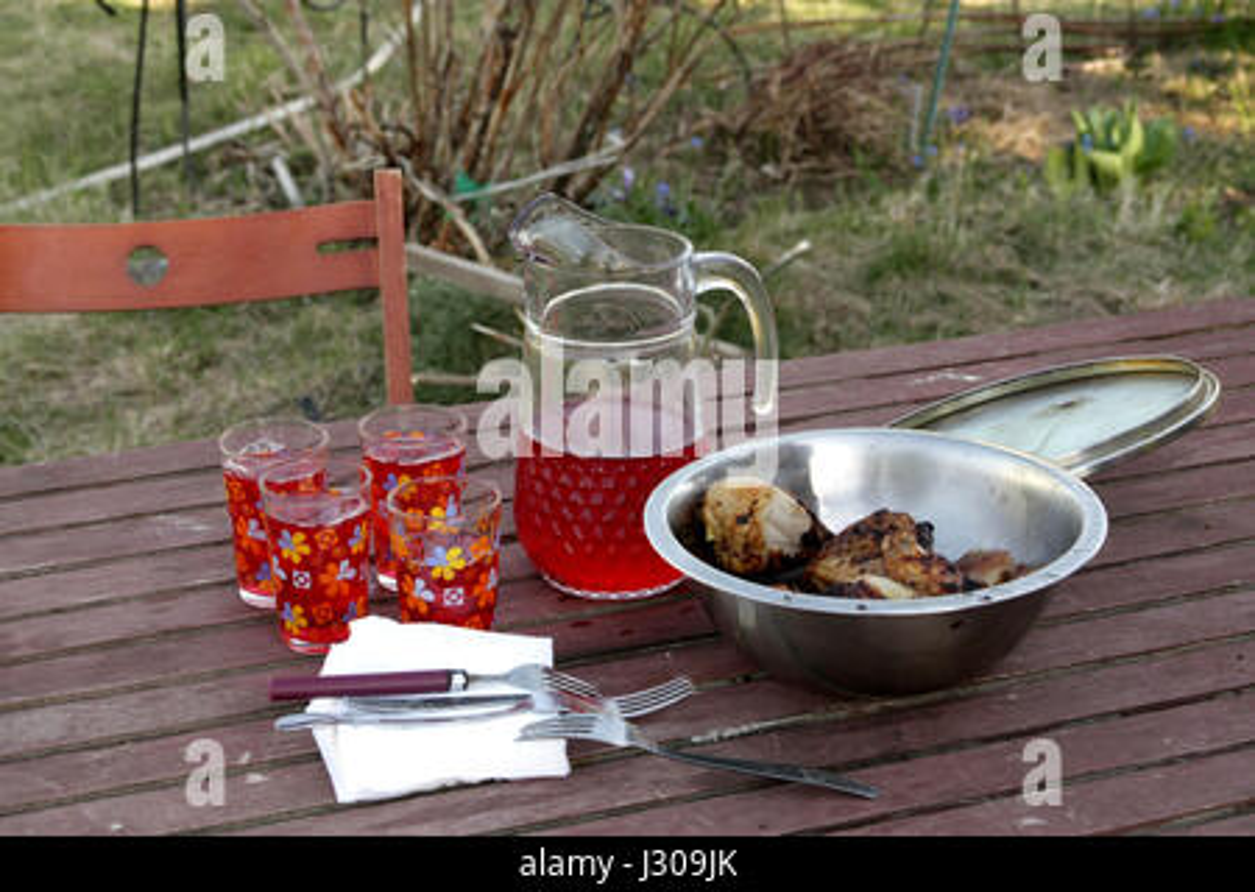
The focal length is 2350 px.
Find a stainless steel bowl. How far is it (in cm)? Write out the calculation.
Location: (857, 491)
Edge pixels: (673, 564), (1103, 542)
Apparent span = √((1103 - 673)² + (564 - 542)²) = 431 px
True span ≈ 21.6 cm
Depth = focal length · true span / apparent span = 2350 · 21.6 / 431 = 117.8 cm
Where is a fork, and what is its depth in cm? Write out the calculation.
Location: (548, 703)
Edge pixels: (274, 726), (693, 692)
Apparent span = √((693 - 274)² + (726 - 692)²) = 420 px
True span ≈ 20.6 cm
Depth = focal length · true span / apparent span = 2350 · 20.6 / 420 = 115.3 cm
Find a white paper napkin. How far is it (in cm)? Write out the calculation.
Location: (439, 740)
Edge pixels: (308, 709), (536, 714)
Apparent span = √((536 - 308)² + (714 - 709)²) = 228 px
True span ≈ 11.0 cm
Depth = focal length · true span / apparent span = 2350 · 11.0 / 228 = 113.4 cm
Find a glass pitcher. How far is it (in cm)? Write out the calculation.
Location: (614, 388)
Edge pixels: (589, 597), (634, 227)
Apparent span = √((634 - 589)² + (597 - 227)²) = 373 px
True span ≈ 19.7 cm
Depth = focal length · true span / apparent span = 2350 · 19.7 / 373 = 124.1 cm
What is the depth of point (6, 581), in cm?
131.1
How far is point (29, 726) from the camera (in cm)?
116.4
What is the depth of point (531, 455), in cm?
124.9
